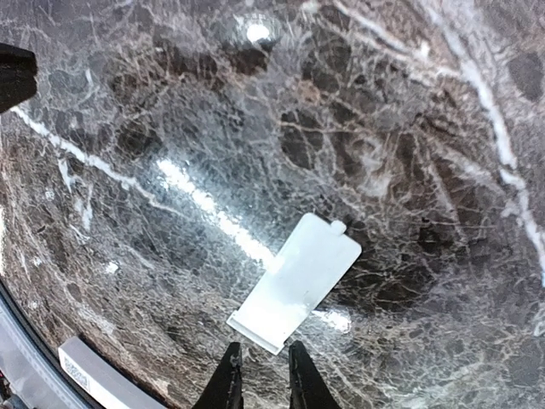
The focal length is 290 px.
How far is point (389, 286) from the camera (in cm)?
9.6
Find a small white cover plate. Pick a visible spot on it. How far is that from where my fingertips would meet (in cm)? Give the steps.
Where the fingertips would meet: pixel (265, 353), depth ~ 9.4 cm
Small white cover plate: pixel (317, 255), depth ~ 10.2 cm
Ahead = object depth - fingertip depth = 10.2 - 9.4 = 0.8 cm
Right of the fingertips ~ 1.8 cm
Down from the fingertips ~ -3.4 cm
Distance = sqrt(ahead**2 + right**2 + down**2) = sqrt(0.8**2 + 1.8**2 + (-3.4)**2) = 3.9 cm
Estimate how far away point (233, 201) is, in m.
0.107
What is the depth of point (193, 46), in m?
0.096
